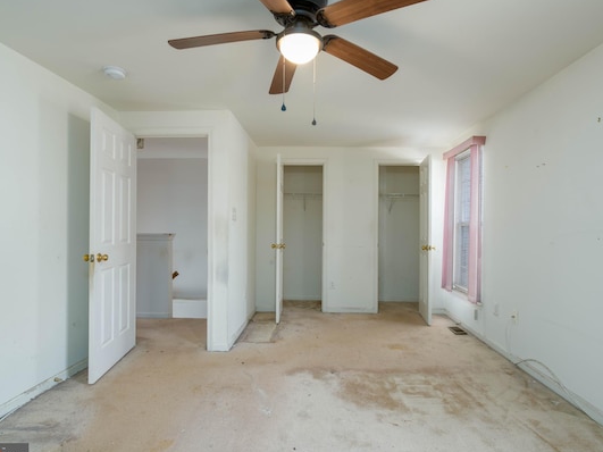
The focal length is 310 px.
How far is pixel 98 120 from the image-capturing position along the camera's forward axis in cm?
235

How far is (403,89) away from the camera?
2.37m

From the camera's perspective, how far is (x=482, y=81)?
2.23 metres

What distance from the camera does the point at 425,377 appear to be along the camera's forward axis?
2362mm

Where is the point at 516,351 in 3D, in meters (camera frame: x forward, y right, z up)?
(2.53, 1.83, -1.07)

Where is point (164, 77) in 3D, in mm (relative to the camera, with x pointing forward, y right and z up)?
(2268, -989, 1073)

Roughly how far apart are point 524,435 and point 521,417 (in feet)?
0.61

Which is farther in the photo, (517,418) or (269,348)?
(269,348)

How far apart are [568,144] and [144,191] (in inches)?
213

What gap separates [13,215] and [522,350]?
150 inches

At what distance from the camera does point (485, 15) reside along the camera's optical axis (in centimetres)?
152

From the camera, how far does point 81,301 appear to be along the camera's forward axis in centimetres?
255

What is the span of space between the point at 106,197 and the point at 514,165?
3.42 m

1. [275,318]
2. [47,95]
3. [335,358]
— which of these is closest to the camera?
[47,95]

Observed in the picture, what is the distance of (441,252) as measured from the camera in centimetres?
400

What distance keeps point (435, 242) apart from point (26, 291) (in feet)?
13.5

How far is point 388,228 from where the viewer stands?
4.75 m

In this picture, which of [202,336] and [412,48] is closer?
[412,48]

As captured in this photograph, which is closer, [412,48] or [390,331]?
[412,48]

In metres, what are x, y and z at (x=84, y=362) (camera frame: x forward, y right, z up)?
(2.59, -1.77, -1.12)

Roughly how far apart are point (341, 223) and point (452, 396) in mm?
2510

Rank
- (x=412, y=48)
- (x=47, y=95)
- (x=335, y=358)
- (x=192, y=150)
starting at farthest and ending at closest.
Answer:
(x=192, y=150)
(x=335, y=358)
(x=47, y=95)
(x=412, y=48)

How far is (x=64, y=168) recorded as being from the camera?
2389 millimetres
